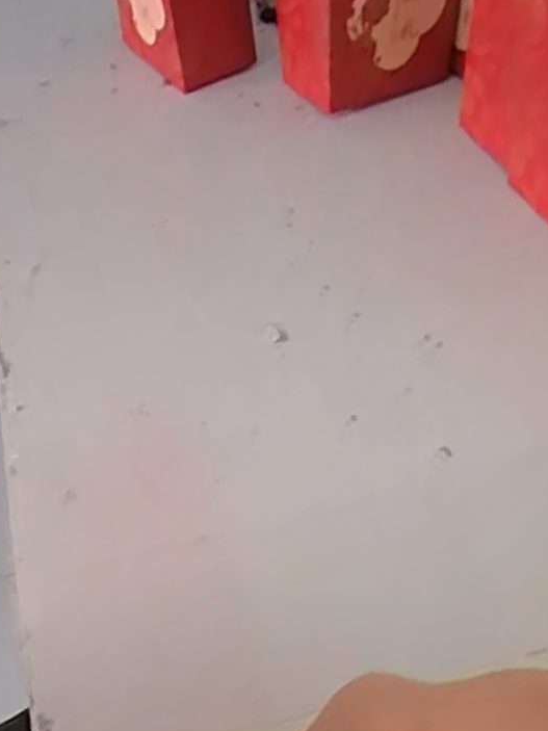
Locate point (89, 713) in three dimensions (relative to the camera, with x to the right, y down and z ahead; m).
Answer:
(-0.070, 0.132, 0.312)

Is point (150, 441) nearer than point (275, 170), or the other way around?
point (150, 441)

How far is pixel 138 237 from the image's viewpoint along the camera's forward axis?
1.614 feet

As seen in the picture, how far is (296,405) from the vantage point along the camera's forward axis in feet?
1.322

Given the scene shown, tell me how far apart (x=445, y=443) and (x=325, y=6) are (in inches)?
11.78

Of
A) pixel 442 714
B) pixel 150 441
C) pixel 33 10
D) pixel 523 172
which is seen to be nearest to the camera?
pixel 442 714

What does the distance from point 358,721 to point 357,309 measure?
0.278m

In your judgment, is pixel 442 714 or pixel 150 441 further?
pixel 150 441

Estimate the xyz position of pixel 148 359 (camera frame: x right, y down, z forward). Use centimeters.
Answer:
(-6.6, -0.3, 42.9)

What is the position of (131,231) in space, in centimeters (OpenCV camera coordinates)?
(-8.7, -8.2, 49.7)

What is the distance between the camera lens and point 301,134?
541 mm

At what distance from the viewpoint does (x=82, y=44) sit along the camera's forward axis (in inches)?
24.99

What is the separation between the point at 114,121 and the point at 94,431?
10.61 inches

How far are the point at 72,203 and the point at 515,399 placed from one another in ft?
0.956

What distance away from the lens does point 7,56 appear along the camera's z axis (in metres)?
0.631

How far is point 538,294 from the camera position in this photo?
44.3cm

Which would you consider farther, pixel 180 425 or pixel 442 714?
pixel 180 425

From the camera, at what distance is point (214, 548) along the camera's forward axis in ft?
1.169

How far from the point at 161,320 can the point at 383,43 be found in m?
0.247

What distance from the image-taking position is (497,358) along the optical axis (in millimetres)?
414

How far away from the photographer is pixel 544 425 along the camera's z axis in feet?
1.265

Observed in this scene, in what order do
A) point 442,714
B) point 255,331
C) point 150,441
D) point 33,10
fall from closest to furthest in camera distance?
point 442,714, point 150,441, point 255,331, point 33,10

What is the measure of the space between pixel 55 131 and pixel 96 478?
0.937 ft
